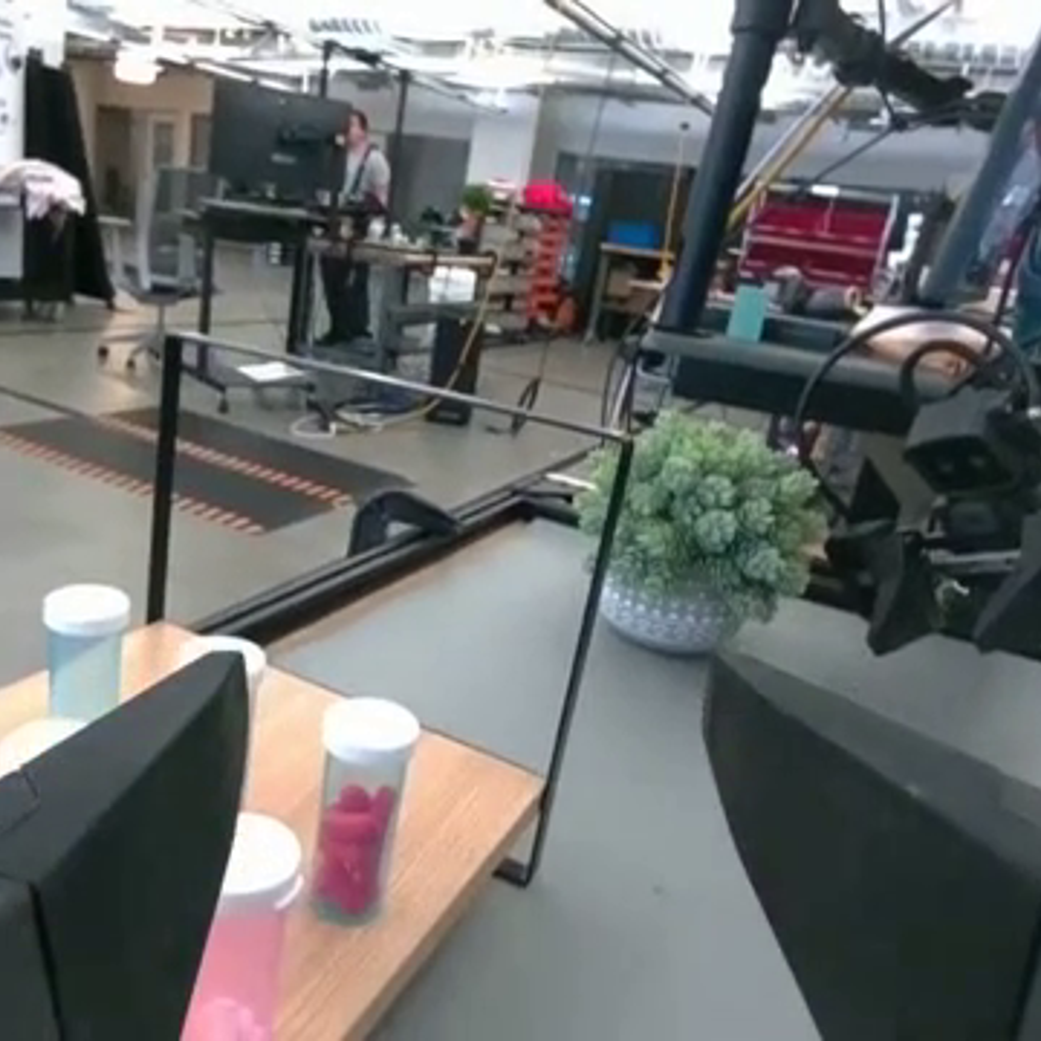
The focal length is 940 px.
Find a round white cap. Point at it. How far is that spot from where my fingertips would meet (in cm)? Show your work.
Where the fingertips would meet: pixel (482, 693), depth ≈ 11.0 cm
Round white cap: pixel (82, 608), depth ≈ 34.8 cm
Forward = object depth - fingertip depth = 34.8 - 11.0 = 23.8 cm
Right of the fingertips ≈ -12.6 cm
Down from the fingertips ≈ 1.0 cm
Distance = √(forward² + right² + down²) = √(23.8² + (-12.6)² + 1.0²) = 26.9 cm
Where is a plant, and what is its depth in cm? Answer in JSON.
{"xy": [724, 516], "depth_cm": 54.7}
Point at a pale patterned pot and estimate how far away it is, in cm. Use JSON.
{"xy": [672, 623], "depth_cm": 56.6}
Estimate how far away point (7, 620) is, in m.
1.915
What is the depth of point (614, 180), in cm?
375.6
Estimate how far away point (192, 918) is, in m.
0.087
